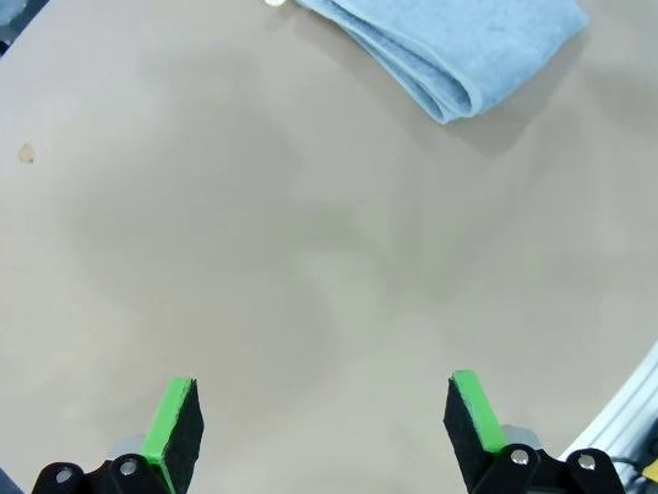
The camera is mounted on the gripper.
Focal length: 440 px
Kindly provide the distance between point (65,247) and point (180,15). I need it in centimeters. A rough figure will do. 20
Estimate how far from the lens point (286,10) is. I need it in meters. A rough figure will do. 0.30
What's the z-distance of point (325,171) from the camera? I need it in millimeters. 304
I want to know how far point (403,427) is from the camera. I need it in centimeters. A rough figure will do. 31
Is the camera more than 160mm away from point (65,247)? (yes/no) Yes
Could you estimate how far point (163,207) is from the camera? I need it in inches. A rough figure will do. 12
